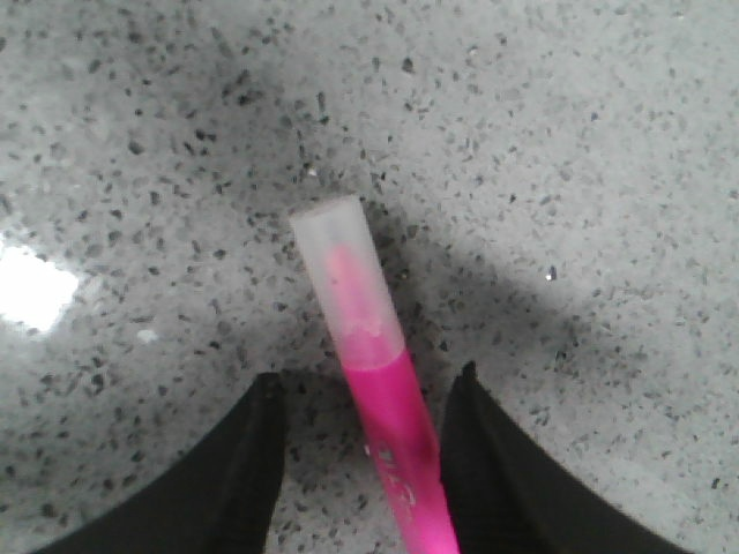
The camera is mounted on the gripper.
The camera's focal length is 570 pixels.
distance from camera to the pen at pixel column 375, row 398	12.3 cm
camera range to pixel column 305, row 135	12.3 cm
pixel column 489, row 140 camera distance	13.7 cm
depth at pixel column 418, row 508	12.7 cm
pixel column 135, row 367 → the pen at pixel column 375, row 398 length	5.0 cm
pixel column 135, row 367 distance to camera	11.8 cm
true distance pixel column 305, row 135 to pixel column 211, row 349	5.0 cm
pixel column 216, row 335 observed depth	12.3 cm
